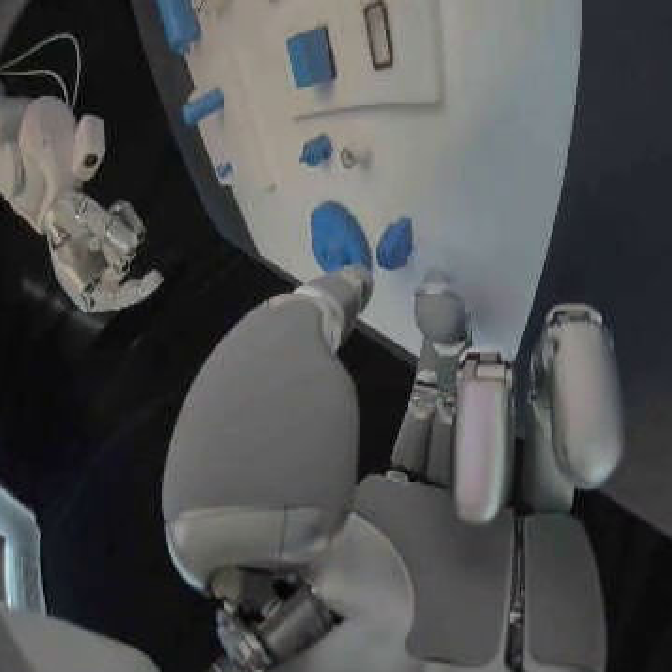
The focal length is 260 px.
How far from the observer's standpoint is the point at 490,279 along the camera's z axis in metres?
0.127

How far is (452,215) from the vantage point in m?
0.123

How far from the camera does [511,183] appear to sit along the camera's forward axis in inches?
3.44

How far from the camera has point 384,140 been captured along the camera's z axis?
126mm

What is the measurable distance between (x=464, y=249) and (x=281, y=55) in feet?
0.523

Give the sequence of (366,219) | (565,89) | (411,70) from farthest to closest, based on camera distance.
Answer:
(366,219)
(411,70)
(565,89)

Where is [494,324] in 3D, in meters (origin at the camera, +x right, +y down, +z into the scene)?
(0.102, -0.006, 0.145)

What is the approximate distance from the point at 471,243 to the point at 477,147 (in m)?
0.045

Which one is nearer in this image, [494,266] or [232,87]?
[494,266]

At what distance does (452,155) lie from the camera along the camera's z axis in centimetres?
10.1

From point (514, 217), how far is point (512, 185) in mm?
14

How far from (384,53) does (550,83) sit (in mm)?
73

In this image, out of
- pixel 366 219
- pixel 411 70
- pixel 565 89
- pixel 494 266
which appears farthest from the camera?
pixel 366 219

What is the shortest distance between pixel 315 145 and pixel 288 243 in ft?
0.525

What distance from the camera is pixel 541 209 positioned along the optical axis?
8.3cm

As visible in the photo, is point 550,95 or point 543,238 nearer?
point 550,95

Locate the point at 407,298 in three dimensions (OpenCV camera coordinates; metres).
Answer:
(0.057, -0.024, 0.198)

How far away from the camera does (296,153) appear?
189 mm

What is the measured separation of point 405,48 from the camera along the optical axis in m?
0.081

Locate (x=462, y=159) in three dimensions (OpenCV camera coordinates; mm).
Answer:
(57, -67, 99)

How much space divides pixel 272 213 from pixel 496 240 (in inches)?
10.02

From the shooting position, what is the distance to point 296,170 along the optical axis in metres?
0.204
